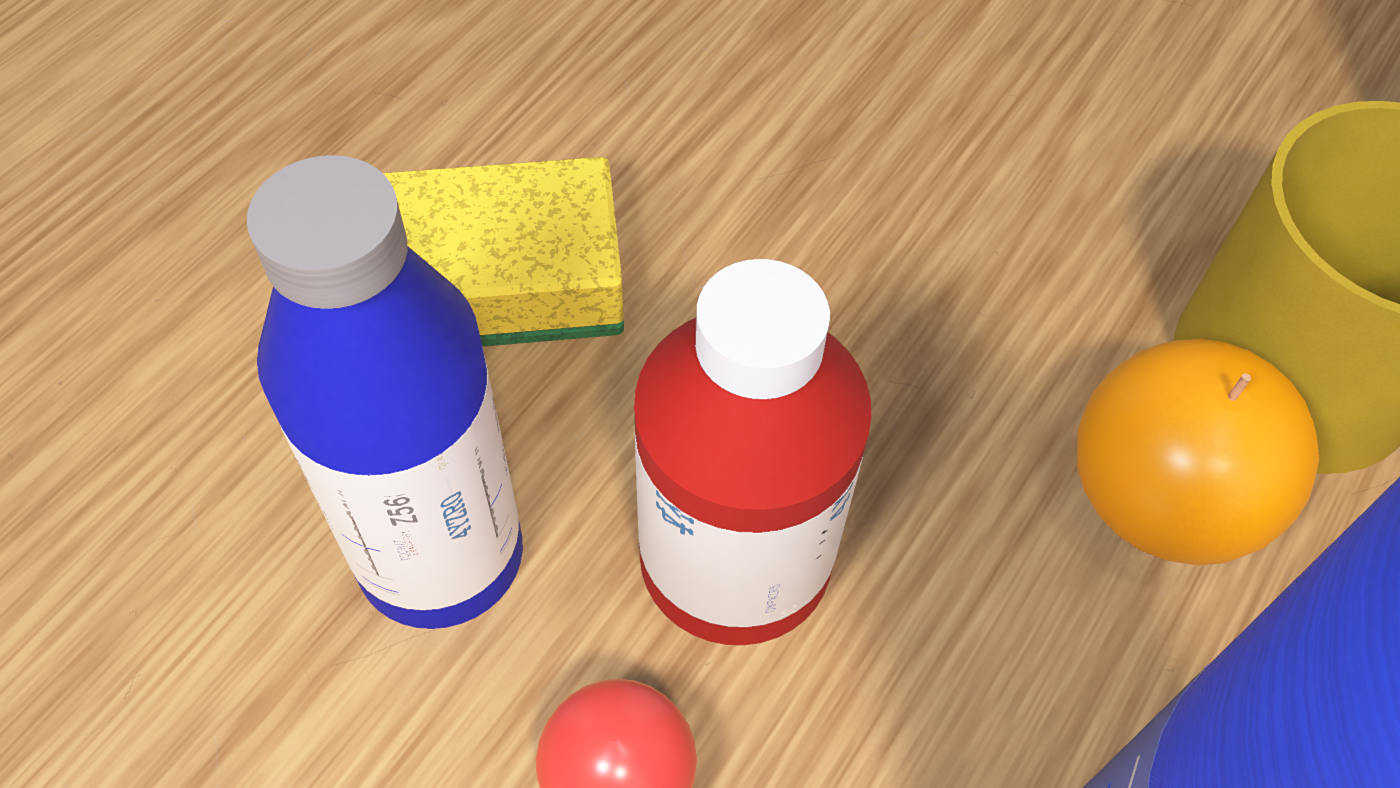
Of the bottle located at (383, 395) and pixel (1393, 574), the one nearer the lens is pixel (1393, 574).
Along the optical axis, the sponge located at (521, 245) is offset behind the ball located at (616, 740) by 3.8 in.
Looking through the camera, pixel (268, 412) is about 16.8 in away.
Relative to the camera, pixel (1377, 611) sits at a depth of 5.7 in.
Looking at pixel (310, 611) and pixel (1105, 184), the camera sits closer to pixel (310, 611).
Pixel (743, 454) and pixel (1213, 243) differ in depth, and the closer of them is pixel (743, 454).
